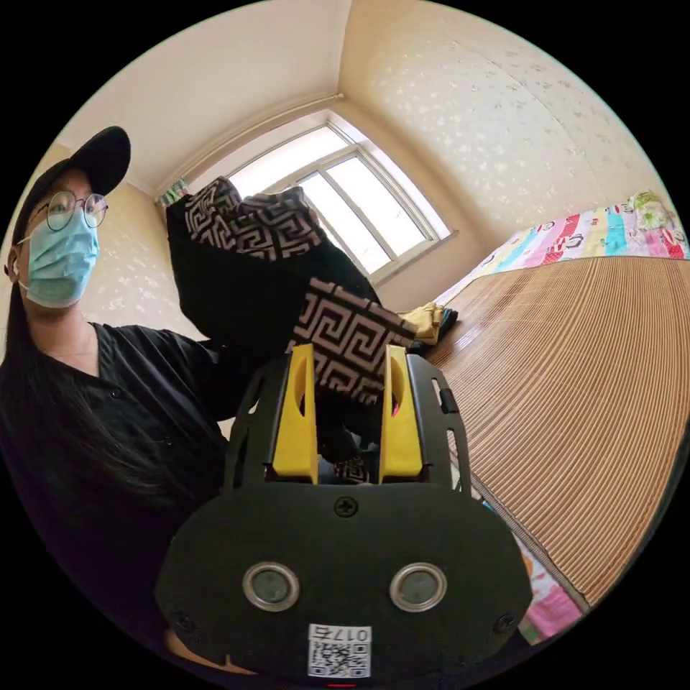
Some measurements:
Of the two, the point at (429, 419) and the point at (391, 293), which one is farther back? point at (391, 293)
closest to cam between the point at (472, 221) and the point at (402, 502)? point at (402, 502)
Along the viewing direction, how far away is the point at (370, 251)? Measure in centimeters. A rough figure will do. 164
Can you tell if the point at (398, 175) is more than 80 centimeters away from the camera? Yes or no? yes
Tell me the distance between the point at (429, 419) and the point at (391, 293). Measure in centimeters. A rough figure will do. 157
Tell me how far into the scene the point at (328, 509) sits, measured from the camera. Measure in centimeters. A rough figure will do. 4
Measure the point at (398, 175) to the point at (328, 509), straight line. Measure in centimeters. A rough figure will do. 221
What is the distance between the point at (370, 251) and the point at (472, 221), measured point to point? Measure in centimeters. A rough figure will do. 101
